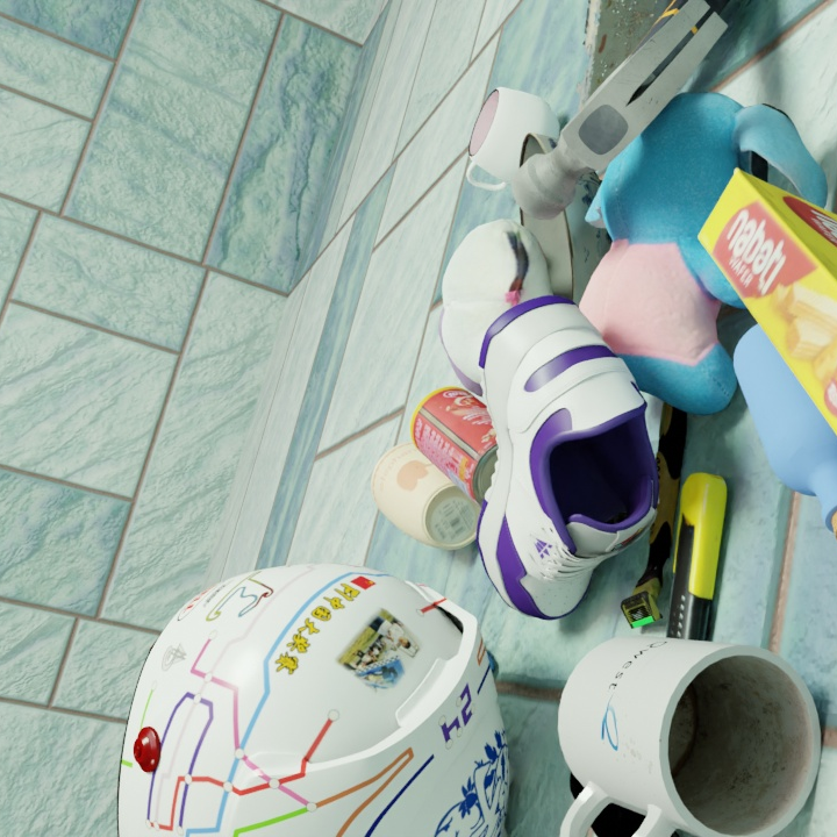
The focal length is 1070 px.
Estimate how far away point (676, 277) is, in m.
0.611
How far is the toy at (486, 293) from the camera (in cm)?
86.7
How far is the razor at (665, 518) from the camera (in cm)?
64.2
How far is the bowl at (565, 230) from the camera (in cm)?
83.6
